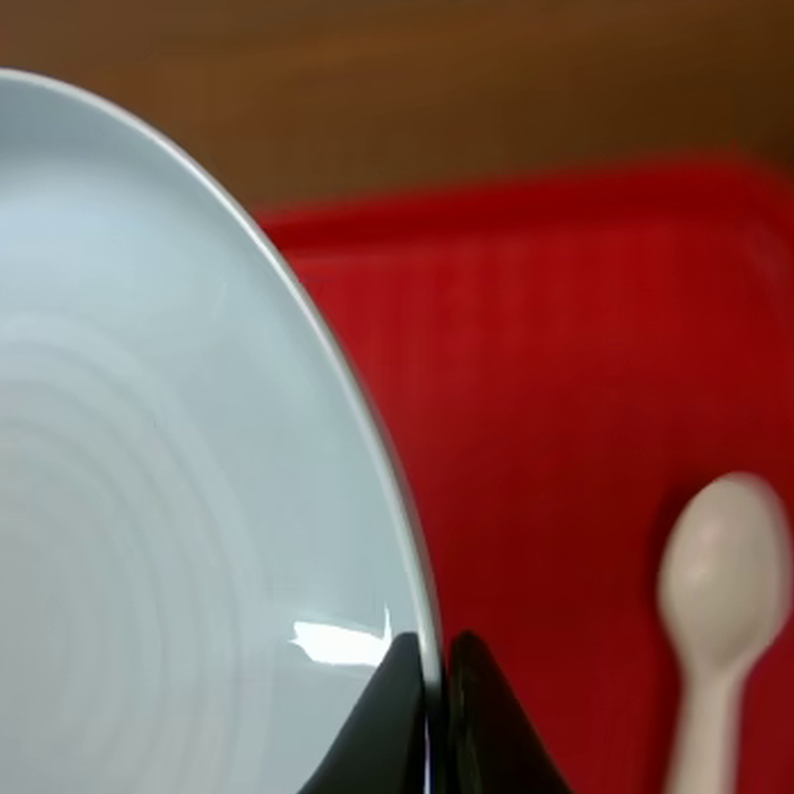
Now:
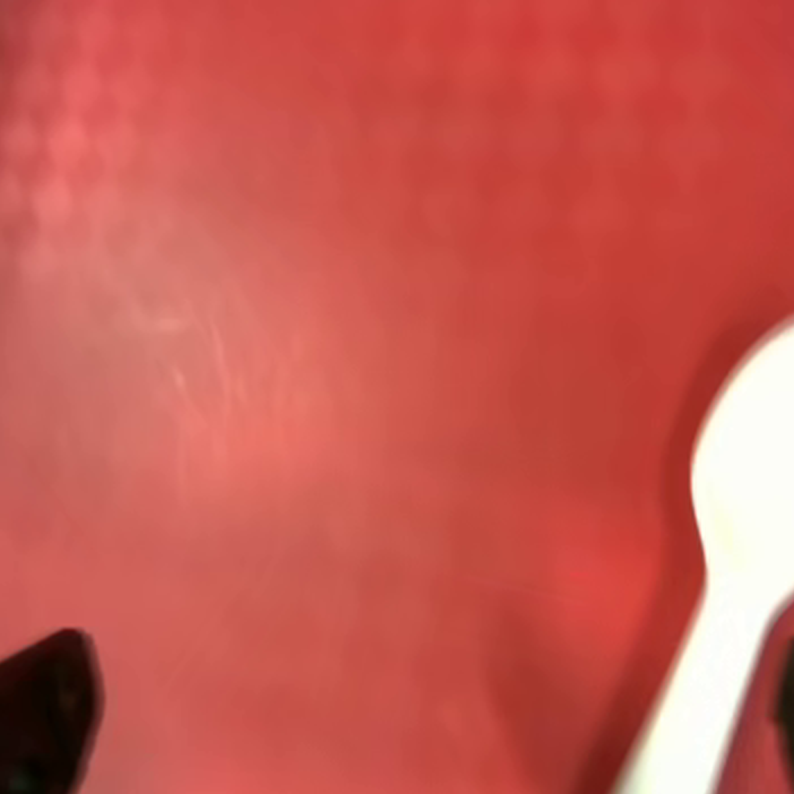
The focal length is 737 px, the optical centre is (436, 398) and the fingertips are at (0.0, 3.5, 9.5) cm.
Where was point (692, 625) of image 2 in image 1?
[682, 701]
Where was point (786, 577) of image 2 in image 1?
[738, 658]
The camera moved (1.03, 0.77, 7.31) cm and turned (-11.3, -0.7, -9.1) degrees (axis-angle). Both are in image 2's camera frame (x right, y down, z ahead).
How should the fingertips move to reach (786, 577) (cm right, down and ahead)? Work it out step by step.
Match in image 1: (738, 658)
Lens distortion: small
Corrected for the turn = (738, 658) rotated by (11.3, 0.7, 9.1) degrees = (700, 547)
Shift in x = 700 - 786 = -86 px
Pixels from centre = 700 - 436 = 264 px
Depth = (focal length * move right - pixels from centre * move ahead) / shift = (737 * 1.03 - 264 * 7.31) / (-86) = (759.11 - 1929.84) / (-86) = -1170.73 / (-86) = 13.6 cm
Right of the camera = (x - centre x) * depth / focal length = (786 - 436) * 13.6 / 737 = 6.5 cm
Down from the camera = (y - centre y) * depth / focal length = (577 - 398) * 13.6 / 737 = 3.3 cm
Offset = (right, down, depth) - fingertips = (6.5, 3.3, 13.6) - (0.0, 3.5, 9.5) = (6.5, -0.2, 4.1) cm
If I closed now, would that point be between the fingertips? no
